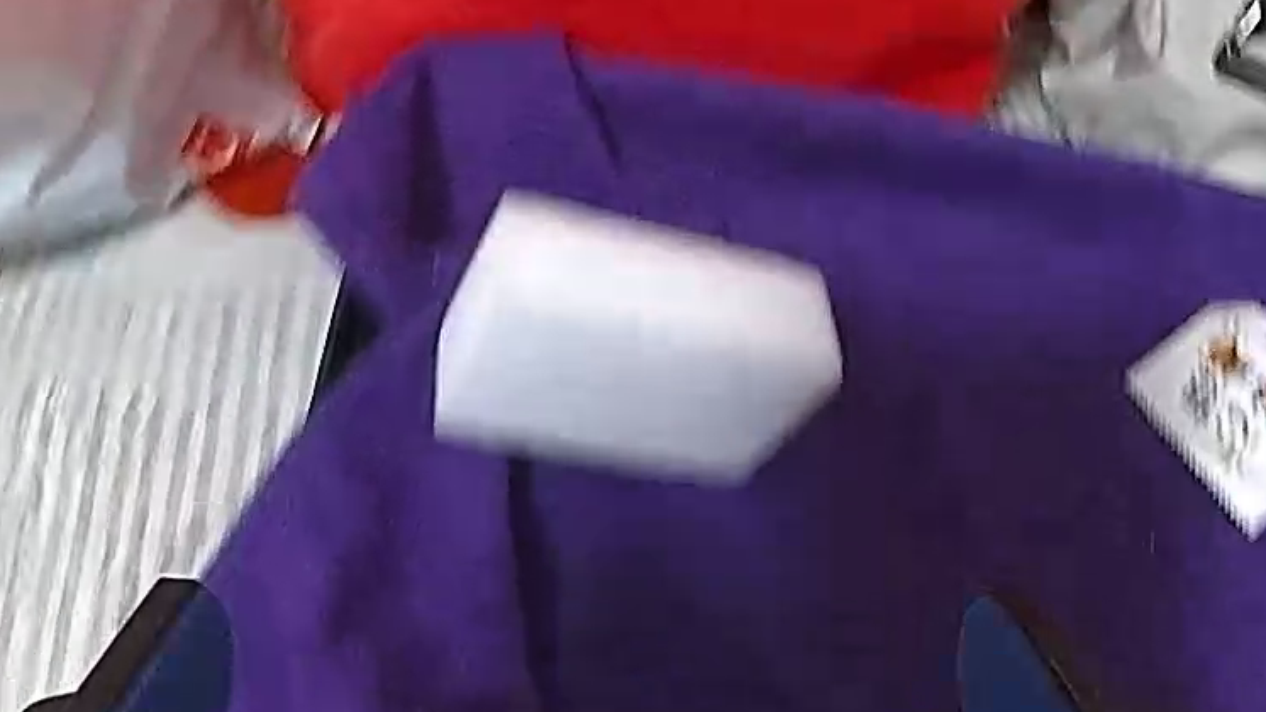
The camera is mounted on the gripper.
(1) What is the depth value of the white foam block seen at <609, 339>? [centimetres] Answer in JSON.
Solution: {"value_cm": 22}
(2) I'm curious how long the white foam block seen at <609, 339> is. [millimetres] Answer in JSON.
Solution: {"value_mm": 89}
